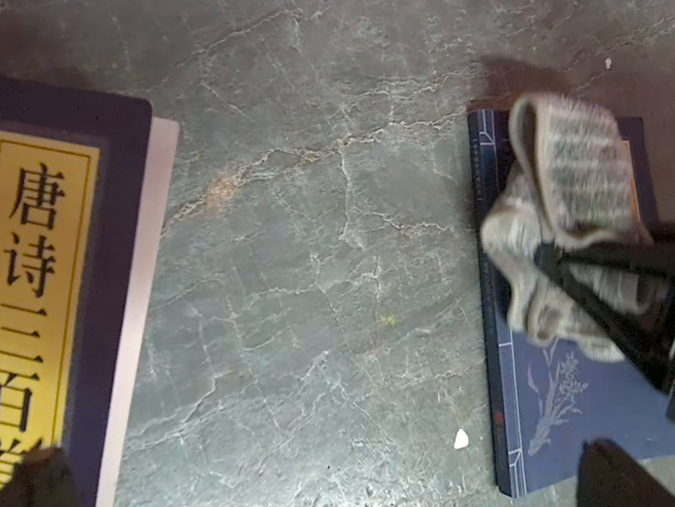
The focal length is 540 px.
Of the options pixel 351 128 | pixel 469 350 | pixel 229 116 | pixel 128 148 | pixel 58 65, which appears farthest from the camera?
pixel 469 350

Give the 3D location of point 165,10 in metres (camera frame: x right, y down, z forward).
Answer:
(-0.074, -0.098, 0.220)

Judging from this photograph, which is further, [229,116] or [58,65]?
[229,116]

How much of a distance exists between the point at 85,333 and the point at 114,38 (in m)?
0.13

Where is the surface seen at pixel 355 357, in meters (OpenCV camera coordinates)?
(0.008, 0.044, 0.264)

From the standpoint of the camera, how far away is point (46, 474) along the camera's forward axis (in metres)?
0.09

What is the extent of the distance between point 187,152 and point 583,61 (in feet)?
0.85

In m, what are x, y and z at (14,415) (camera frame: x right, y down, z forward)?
(-0.082, 0.037, 0.143)

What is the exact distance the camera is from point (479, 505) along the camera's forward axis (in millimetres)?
298

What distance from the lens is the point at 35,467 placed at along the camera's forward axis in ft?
0.30

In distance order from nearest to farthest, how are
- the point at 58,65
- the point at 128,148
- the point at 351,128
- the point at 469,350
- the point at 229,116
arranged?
the point at 128,148, the point at 58,65, the point at 229,116, the point at 351,128, the point at 469,350

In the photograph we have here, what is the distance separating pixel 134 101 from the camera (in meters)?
0.13

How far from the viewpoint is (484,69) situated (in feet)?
0.99

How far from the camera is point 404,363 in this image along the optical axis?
27.7 centimetres

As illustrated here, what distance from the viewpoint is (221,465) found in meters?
0.24

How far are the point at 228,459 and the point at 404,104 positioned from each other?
175 millimetres

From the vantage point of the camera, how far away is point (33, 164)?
133 mm

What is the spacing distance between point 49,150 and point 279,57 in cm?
13.5

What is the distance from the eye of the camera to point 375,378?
269 mm

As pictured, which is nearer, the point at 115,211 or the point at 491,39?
the point at 115,211

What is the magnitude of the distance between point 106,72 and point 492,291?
0.21m

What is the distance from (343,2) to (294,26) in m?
0.03

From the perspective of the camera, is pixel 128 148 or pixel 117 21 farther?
pixel 117 21
